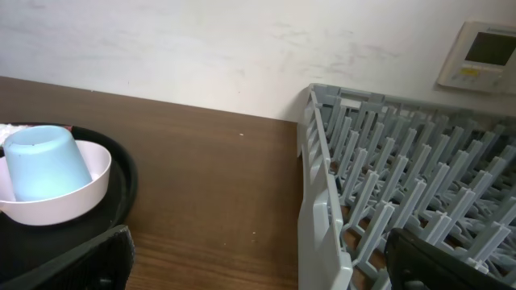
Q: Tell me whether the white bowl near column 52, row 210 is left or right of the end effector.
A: Left.
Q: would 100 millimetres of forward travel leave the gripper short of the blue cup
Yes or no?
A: Yes.
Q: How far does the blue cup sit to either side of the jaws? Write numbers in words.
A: Left two hundred seven millimetres.
